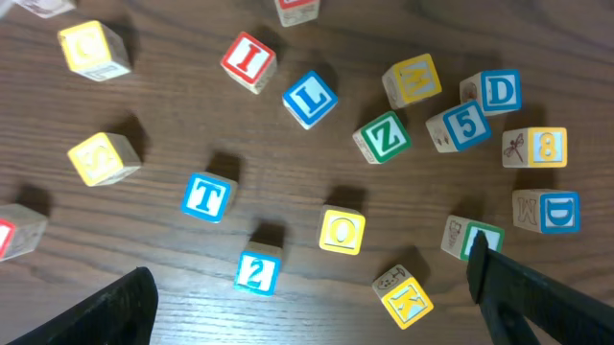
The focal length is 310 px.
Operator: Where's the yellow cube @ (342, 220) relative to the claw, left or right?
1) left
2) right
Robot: 2)
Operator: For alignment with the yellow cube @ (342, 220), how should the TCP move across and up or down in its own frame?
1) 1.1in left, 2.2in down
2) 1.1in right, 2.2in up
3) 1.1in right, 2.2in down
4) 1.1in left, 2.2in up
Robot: 3)
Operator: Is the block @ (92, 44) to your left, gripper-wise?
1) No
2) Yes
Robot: 2)
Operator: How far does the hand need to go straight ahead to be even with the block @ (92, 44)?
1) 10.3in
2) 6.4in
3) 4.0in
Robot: 2)
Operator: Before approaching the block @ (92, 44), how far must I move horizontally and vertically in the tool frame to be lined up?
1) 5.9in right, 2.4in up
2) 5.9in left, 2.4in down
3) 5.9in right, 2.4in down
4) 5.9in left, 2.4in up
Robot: 4)
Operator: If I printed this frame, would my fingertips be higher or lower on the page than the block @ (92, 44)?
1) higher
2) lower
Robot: 2)
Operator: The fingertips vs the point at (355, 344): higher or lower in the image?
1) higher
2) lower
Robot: 1)
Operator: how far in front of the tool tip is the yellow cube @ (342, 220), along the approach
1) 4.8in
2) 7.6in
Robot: 1)
